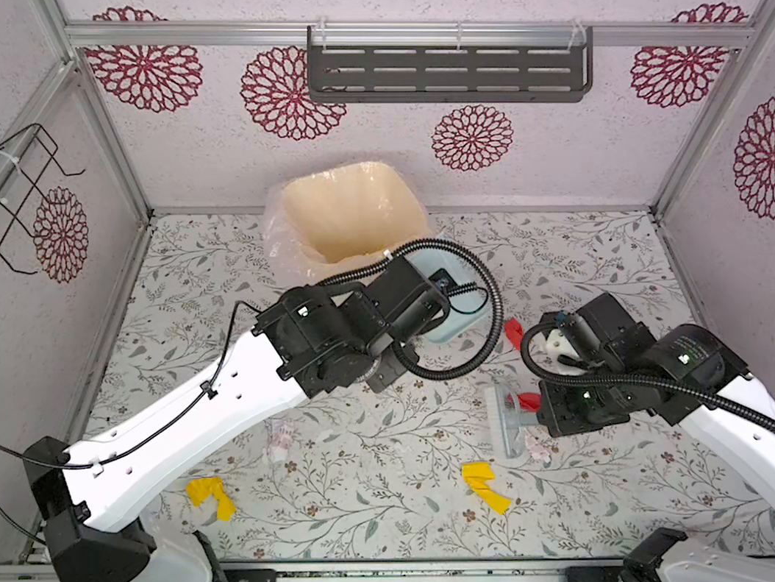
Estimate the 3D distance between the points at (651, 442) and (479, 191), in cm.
61.9
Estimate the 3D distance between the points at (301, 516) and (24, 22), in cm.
88.7
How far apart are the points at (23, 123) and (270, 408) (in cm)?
68.1
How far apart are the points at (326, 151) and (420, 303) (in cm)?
73.1
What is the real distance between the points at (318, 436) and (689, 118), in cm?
95.1
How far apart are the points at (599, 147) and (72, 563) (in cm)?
113.3
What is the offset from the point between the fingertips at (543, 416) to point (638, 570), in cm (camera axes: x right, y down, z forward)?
10.0, 17.5, -5.7
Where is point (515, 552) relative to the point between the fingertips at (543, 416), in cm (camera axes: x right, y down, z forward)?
-2.1, 21.8, 6.6
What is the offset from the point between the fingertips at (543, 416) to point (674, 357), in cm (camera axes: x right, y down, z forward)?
4.3, -12.2, -24.7
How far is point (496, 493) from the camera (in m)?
0.848
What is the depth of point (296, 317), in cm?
45.3
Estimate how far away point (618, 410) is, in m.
0.575
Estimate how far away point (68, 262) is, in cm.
99.4
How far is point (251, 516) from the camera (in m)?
0.831
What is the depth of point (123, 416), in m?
0.931
